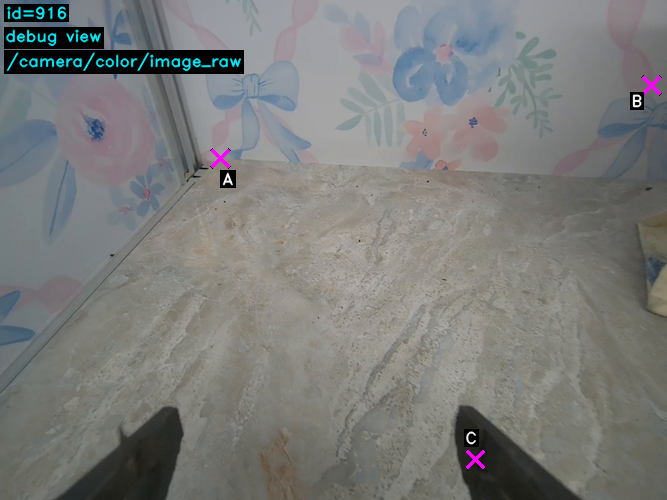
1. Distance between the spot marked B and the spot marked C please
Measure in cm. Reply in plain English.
A straight line from the spot marked B to the spot marked C would be 55.4 cm long.
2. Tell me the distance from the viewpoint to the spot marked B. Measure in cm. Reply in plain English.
The distance from the camera to the spot marked B is 40.2 cm.
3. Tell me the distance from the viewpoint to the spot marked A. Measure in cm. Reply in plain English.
The distance from the camera to the spot marked A is 49.7 cm.
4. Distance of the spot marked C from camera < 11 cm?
Yes
